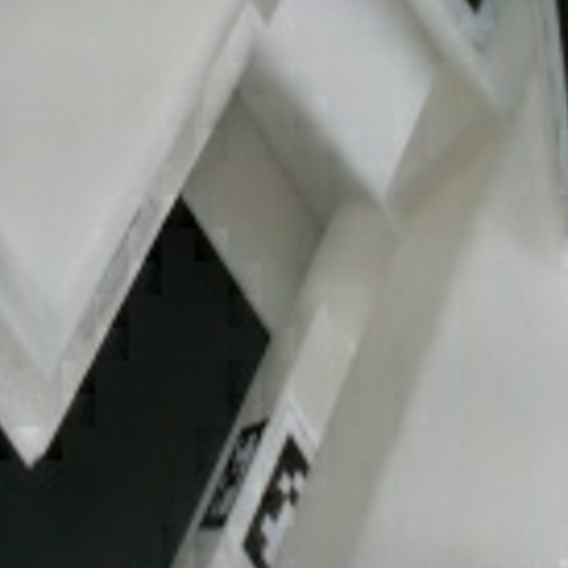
Q1. What depth does the camera see the surface at (445,404) at? Tell me briefly.
A1. Looking through the camera, the surface at (445,404) is about 95 mm away.

Q2. Between the surface at (445,404) and the surface at (292,10), how far is it? Tell me briefly.
A2. The 3D distance between the surface at (292,10) and the surface at (445,404) comes to 90 mm.

Q3. What's the z-distance of the surface at (408,400) from the camera? Tell me briefly.
A3. The z-distance from the camera to the surface at (408,400) is 94 mm.

Q4. how far the surface at (134,167) from the surface at (499,424)
Tell me briefly.
A4. The surface at (134,167) and the surface at (499,424) are 56 mm apart.

